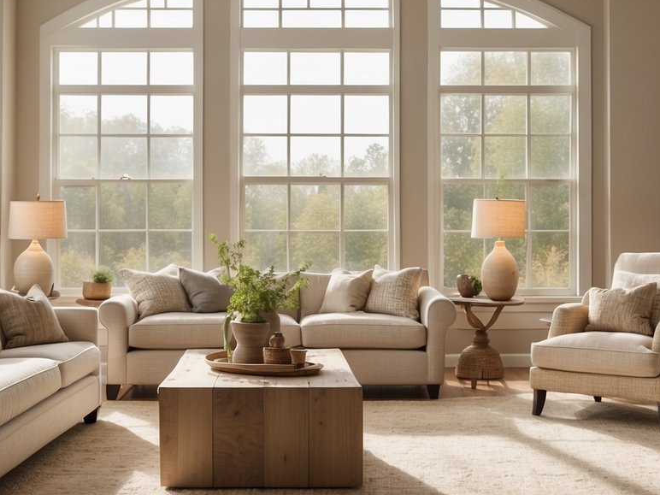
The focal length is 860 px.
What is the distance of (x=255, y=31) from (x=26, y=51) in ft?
6.04

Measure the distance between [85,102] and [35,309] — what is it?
2.57 metres

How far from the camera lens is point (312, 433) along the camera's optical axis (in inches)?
143

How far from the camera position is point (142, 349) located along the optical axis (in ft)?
18.6

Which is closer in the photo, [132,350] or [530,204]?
[132,350]

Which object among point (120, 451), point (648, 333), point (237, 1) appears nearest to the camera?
point (120, 451)

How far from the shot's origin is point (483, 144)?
6.90 metres

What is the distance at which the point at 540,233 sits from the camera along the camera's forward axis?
6.92 metres

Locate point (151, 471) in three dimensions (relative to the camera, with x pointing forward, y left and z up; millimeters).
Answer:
(3901, 808, -1015)

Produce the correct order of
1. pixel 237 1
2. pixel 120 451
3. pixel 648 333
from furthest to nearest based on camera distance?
1. pixel 237 1
2. pixel 648 333
3. pixel 120 451

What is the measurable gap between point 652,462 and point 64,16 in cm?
537

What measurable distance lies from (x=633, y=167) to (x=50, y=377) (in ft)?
15.5

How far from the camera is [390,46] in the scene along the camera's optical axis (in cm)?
684

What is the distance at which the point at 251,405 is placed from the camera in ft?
11.9

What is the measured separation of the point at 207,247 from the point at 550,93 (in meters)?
3.02

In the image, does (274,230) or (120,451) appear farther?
(274,230)

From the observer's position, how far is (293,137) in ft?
22.6

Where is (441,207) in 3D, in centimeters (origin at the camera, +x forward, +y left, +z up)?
(687, -90, 32)

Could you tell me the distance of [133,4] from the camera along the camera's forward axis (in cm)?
690

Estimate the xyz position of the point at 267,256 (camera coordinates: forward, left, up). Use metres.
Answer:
(6.88, 0.50, -0.07)

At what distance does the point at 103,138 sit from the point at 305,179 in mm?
1668

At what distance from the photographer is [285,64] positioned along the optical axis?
22.6ft
